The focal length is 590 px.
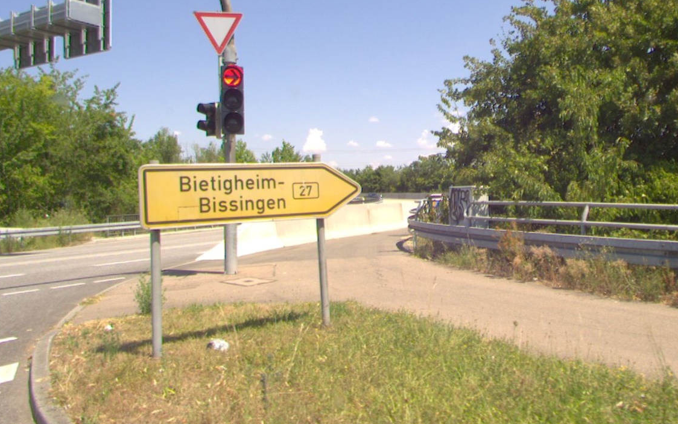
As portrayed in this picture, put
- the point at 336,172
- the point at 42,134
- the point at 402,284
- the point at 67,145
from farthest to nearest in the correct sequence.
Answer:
the point at 42,134, the point at 67,145, the point at 402,284, the point at 336,172

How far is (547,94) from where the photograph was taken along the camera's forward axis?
410 inches

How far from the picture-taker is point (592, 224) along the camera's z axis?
24.8ft

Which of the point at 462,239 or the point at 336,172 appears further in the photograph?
the point at 462,239

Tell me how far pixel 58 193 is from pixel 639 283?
34.3 metres

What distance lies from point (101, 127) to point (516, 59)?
96.7 ft

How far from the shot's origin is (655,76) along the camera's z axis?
30.0ft

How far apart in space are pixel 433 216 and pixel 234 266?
522cm

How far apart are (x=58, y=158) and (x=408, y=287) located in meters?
32.7

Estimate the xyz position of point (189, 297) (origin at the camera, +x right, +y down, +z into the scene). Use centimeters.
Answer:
(-196, 110, 839)

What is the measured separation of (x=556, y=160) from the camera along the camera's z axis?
1070 cm

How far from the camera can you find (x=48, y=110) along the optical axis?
40415 mm

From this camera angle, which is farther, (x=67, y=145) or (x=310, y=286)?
(x=67, y=145)

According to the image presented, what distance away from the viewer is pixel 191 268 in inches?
468

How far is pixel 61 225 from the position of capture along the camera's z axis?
27942mm

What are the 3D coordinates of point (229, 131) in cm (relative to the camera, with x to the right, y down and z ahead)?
(-181, -133, 1040)

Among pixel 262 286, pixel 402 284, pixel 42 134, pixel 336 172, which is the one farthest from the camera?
pixel 42 134

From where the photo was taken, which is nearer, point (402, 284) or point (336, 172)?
point (336, 172)

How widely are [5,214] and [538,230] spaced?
30482mm

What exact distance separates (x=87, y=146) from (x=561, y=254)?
110ft

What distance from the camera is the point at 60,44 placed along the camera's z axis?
75.4ft

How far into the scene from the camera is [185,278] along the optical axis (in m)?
10.5

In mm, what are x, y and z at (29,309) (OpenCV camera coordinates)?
(-3915, 1189, 8344)
